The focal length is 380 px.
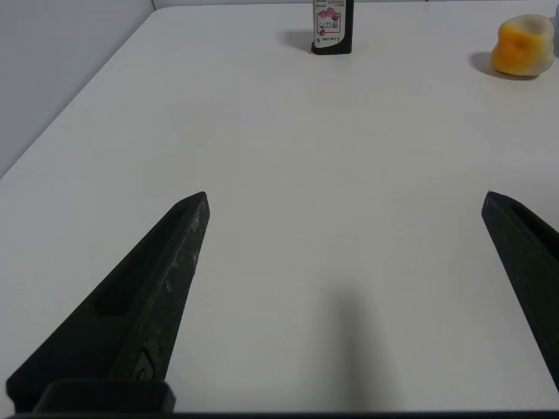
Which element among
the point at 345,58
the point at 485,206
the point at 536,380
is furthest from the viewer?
the point at 345,58

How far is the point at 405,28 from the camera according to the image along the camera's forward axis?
0.461m

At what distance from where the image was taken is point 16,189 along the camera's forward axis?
0.292 metres

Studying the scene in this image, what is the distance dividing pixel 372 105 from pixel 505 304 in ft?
0.691

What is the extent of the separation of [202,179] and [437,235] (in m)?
0.167

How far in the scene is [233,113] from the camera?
1.127ft

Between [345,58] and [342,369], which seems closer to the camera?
[342,369]

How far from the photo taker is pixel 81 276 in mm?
227

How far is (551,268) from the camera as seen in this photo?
82 mm

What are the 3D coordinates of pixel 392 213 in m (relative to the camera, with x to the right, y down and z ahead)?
(0.074, 0.002, 0.239)

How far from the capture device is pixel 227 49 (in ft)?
1.472

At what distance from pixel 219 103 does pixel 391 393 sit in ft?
0.945

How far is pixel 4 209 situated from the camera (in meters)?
0.276

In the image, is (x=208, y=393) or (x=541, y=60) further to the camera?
(x=541, y=60)

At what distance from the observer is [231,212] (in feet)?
0.831

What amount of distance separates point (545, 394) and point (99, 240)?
0.255 m

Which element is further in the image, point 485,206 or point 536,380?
point 536,380

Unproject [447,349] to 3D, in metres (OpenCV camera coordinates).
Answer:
(0.081, 0.067, 0.173)

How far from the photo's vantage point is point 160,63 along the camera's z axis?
1.424 feet

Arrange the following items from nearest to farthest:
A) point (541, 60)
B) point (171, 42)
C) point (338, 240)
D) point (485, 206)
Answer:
point (485, 206)
point (338, 240)
point (541, 60)
point (171, 42)

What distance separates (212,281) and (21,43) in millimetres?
272

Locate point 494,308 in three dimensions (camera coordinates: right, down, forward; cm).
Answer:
(11.2, 5.1, 18.5)

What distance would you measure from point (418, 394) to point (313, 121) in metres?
0.228
